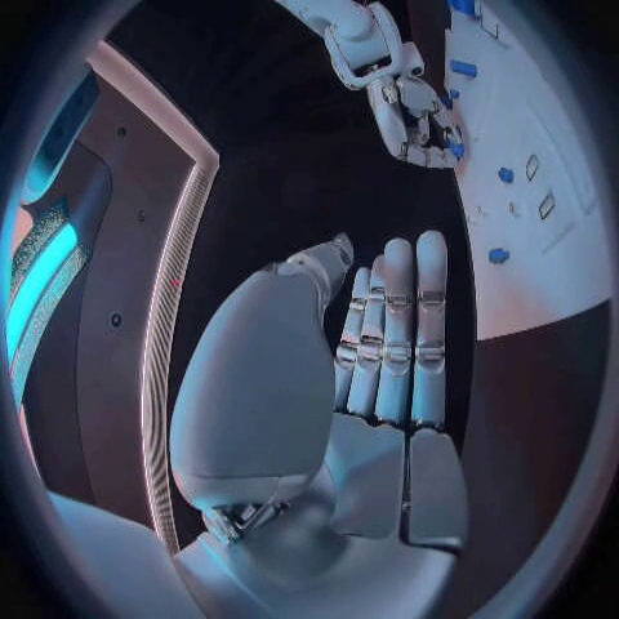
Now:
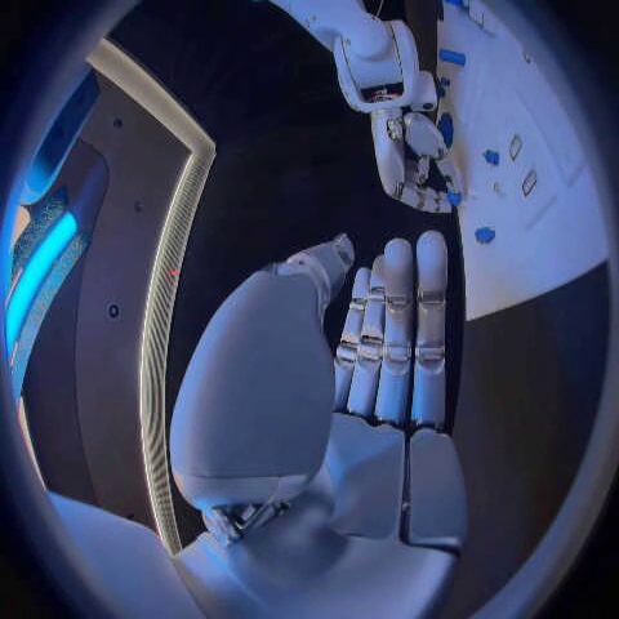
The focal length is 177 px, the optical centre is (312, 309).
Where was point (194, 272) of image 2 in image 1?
[197, 284]
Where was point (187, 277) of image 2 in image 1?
[190, 289]
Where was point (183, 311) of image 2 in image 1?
[186, 323]
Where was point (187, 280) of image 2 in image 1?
[190, 292]
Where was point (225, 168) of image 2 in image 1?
[228, 179]
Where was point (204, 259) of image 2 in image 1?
[207, 271]
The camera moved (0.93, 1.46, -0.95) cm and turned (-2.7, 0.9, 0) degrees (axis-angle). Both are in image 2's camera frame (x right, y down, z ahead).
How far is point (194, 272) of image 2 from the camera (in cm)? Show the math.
Match in image 1: (197, 284)
Lens distortion: too large to triangulate
Depth by eye ≈ 95.7 cm
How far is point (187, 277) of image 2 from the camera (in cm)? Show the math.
Match in image 1: (190, 289)
Lens distortion: too large to triangulate
Depth by eye ≈ 97.8 cm
